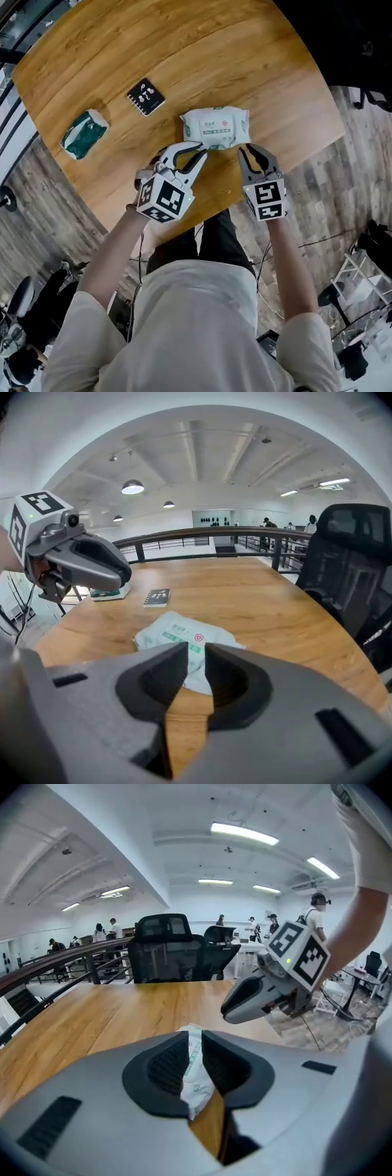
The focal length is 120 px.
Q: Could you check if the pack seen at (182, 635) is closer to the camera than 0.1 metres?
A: no
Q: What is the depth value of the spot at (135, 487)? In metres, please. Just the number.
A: 1.789
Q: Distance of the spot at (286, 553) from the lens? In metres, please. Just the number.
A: 0.903
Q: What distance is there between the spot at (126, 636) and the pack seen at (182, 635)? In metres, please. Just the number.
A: 0.164
